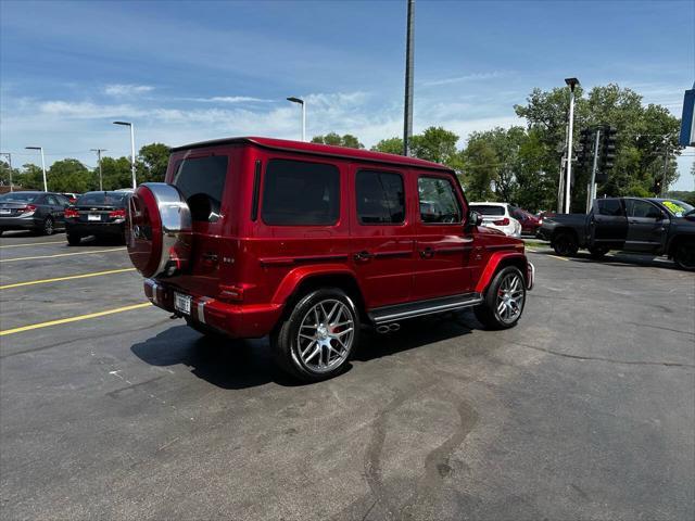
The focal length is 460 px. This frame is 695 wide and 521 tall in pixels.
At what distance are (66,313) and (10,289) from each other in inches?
93.4

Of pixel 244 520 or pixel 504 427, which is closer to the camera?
pixel 244 520

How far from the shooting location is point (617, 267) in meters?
12.4

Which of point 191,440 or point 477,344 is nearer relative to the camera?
point 191,440

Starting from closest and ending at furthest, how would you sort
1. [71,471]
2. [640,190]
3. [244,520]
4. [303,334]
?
[244,520] < [71,471] < [303,334] < [640,190]

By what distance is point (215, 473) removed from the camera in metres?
2.71

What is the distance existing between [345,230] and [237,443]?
6.50 ft

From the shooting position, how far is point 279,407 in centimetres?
358

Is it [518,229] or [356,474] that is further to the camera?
[518,229]

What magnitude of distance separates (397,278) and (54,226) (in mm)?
16983

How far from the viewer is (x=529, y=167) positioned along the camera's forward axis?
62.2 m

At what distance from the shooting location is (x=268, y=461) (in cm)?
284

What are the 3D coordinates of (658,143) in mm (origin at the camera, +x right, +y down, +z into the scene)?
(44744, -16789, 66438)

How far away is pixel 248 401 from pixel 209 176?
1.90 metres

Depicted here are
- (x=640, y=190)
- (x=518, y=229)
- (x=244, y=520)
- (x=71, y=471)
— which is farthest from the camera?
(x=640, y=190)

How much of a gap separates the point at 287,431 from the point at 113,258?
32.1 feet

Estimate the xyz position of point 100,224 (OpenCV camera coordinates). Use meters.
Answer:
(-7.04, -1.04, 13.16)

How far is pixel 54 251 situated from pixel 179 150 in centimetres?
1027

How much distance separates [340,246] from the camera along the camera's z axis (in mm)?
4102

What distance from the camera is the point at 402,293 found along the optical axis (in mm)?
4719

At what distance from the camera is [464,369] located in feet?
14.7

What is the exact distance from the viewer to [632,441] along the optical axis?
322 cm

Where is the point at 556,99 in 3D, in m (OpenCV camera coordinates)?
(24.22, -18.69, 53.53)
